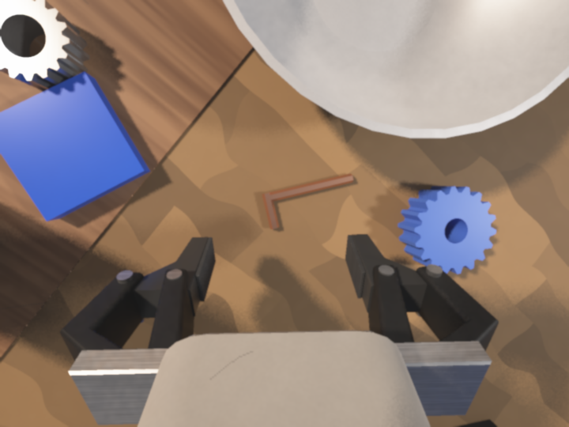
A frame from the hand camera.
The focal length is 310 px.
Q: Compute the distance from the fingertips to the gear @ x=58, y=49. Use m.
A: 0.114 meters
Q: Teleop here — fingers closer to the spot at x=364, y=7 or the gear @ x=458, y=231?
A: the gear @ x=458, y=231
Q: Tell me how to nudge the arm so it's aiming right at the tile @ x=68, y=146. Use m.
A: left 0.087 meters, then up 0.033 meters
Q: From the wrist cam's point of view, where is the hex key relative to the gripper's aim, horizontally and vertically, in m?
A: right 0.009 meters, then up 0.008 meters
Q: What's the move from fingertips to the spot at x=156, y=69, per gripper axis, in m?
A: left 0.055 meters, then up 0.061 meters, then forward 0.052 meters
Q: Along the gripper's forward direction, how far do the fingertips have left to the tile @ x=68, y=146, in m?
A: 0.027 meters
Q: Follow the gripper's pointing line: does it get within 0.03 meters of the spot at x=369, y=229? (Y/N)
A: N
